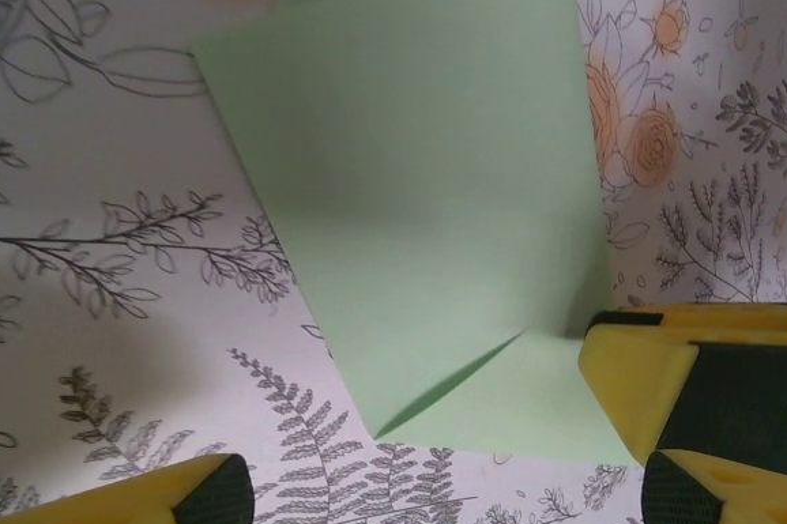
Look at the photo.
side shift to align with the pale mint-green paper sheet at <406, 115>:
9 mm left
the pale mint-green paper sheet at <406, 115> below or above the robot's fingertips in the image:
above
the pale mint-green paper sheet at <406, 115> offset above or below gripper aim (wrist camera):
53 mm up
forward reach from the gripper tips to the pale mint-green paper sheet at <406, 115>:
60 mm
